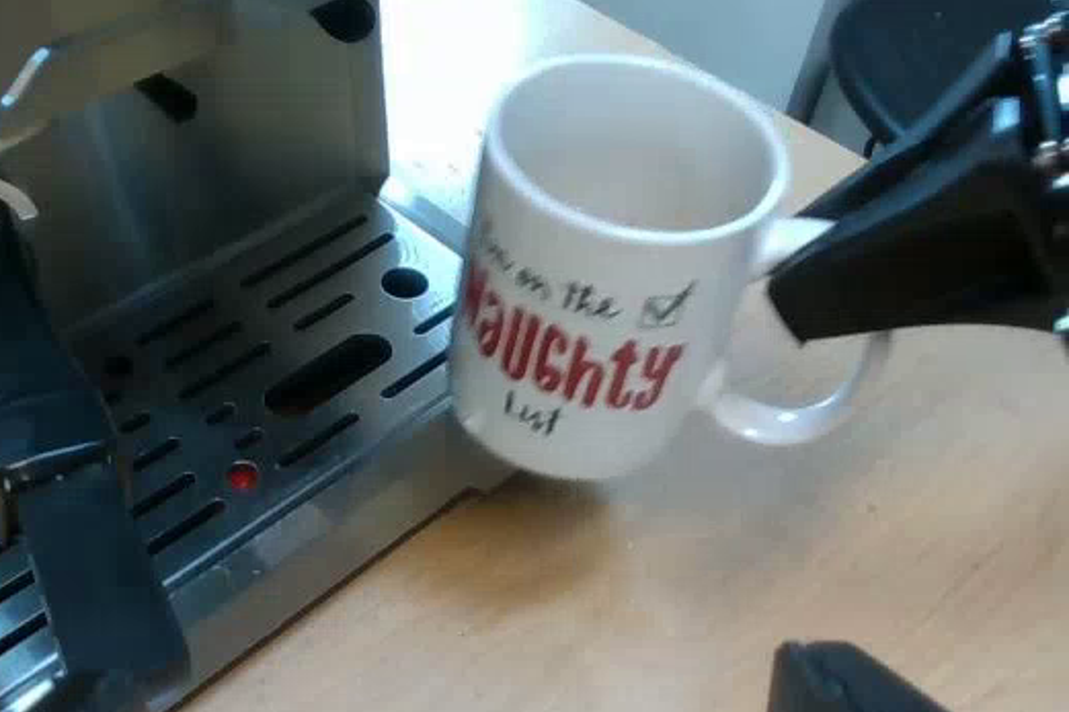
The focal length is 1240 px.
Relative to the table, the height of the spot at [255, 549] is 53 mm.
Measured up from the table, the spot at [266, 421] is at 56 mm.
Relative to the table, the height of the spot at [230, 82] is 132 mm.
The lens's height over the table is 377 mm.
